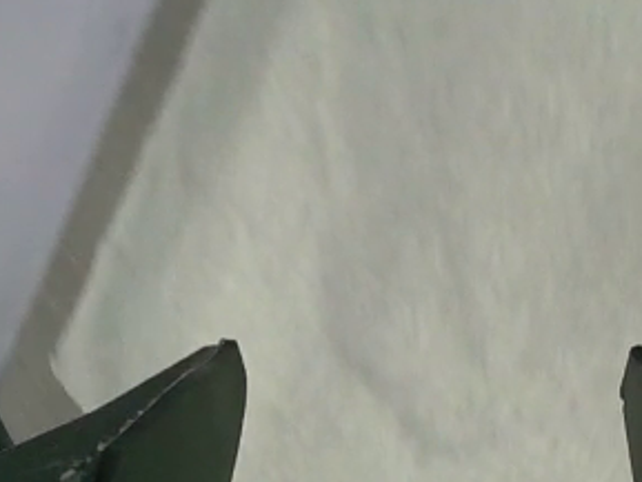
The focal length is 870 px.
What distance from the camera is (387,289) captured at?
39.7cm

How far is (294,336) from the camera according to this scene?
1.442 feet

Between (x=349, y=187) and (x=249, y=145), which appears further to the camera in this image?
(x=249, y=145)

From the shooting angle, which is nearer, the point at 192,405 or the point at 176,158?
the point at 192,405

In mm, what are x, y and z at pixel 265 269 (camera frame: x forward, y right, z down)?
(468, -28, 15)

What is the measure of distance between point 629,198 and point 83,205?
43.0cm

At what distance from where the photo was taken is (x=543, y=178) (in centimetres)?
34.2

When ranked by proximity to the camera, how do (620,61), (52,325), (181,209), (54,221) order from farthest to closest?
(54,221) → (52,325) → (181,209) → (620,61)

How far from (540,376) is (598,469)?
1.67 inches

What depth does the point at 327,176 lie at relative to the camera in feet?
1.459

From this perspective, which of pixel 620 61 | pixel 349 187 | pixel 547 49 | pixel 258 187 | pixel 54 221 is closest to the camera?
pixel 620 61

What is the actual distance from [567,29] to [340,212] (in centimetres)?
14.3

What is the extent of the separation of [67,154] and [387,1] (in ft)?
1.095

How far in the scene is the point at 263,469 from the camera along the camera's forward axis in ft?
1.433

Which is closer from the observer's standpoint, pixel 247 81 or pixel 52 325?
pixel 247 81

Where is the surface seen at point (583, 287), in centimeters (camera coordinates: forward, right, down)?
(31.8, 9.9, 1.8)

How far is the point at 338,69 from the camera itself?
1.494 ft

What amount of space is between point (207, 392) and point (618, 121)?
0.239 metres

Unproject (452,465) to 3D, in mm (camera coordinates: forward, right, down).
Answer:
(349, 53, 92)

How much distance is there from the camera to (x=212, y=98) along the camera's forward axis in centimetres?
54.1

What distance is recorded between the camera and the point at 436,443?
0.357 meters

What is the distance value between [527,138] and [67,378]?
383mm

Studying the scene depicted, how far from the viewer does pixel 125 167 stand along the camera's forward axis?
0.604 meters
